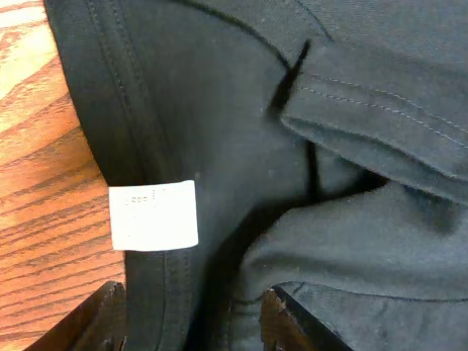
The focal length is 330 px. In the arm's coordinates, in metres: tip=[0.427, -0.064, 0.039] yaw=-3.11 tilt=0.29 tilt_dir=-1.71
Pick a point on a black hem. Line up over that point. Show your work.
Black hem: pixel (166, 293)
Going straight down, the gripper lands at: (189, 250)
Error right in the image ≈ -0.010 m
Error up in the image ≈ -0.020 m
Image right, in the arm's axes = (cos(yaw), sin(yaw)) = (cos(-3.11), sin(-3.11)) = (-1.000, -0.032)
Image up, in the arm's axes = (-sin(yaw), cos(yaw)) = (0.032, -1.000)
Move = error right · image right + error up · image up = -0.010 · (-1.000, -0.032) + (-0.020) · (0.032, -1.000) = (0.009, 0.020) m
Goal = tip + move = (0.427, -0.064) + (0.009, 0.020) = (0.436, -0.044) m
Distance to move = √(0.009² + 0.020²) = 0.022 m
Lined up before the move (within 0.02 m)? 0.022 ≥ 0.02, so no
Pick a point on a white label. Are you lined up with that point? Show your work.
White label: pixel (154, 214)
Going straight down, the gripper lands at: (189, 250)
Error right in the image ≈ -0.014 m
Error up in the image ≈ 0.014 m
Image right, in the arm's axes = (cos(yaw), sin(yaw)) = (cos(-3.11), sin(-3.11)) = (-1.000, -0.032)
Image up, in the arm's axes = (-sin(yaw), cos(yaw)) = (0.032, -1.000)
Move = error right · image right + error up · image up = -0.014 · (-1.000, -0.032) + 0.014 · (0.032, -1.000) = (0.014, -0.014) m
Goal = tip + move = (0.427, -0.064) + (0.014, -0.014) = (0.441, -0.078) m
Distance to move = √(0.014² + (-0.014)²) = 0.01980 m
Lined up (within 0.02 m)? 0.01980 < 0.02, so yes
